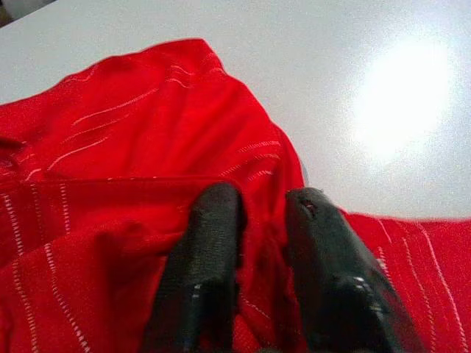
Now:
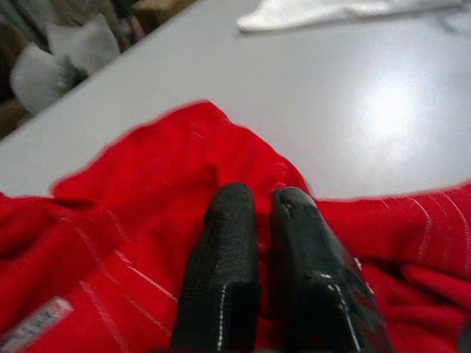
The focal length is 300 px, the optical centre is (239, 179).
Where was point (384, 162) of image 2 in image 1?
[403, 159]
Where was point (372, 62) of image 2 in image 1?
[411, 27]
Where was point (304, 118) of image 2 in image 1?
[312, 82]
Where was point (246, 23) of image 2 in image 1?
out of view
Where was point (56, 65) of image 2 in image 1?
out of view
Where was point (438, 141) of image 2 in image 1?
out of view
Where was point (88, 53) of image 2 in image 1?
out of view
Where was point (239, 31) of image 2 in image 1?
out of view
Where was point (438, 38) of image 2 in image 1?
out of view
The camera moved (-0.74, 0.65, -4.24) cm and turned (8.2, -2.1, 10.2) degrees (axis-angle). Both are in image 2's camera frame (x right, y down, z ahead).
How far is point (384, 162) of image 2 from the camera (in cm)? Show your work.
Match in image 1: (403, 159)
Lens distortion: small
Without the rotation = (403, 159) rotated by (-8.2, 2.1, -10.2) degrees = (414, 172)
Parallax in x = 414 - 384 = 30 px
Pixels from centre = 414 - 239 = 175 px
Depth = (focal length × move right - pixels from centre × move ahead) / parallax = (300 × (-0.74) - 175 × (-4.24)) / 30 = (-222 - (-742)) / 30 = 520 / 30 = 17.3 cm
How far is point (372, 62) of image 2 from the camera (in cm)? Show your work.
Match in image 1: (411, 27)
Lens distortion: small
Without the rotation = (411, 27) rotated by (-8.2, 2.1, -10.2) degrees = (389, 48)
Parallax in x = 389 - 372 = 17 px
Pixels from centre = 389 - 239 = 150 px
Depth = (focal length × move right - pixels from centre × move ahead) / parallax = (300 × (-0.74) - 150 × (-4.24)) / 17 = (-222 - (-636)) / 17 = 414 / 17 = 24.4 cm
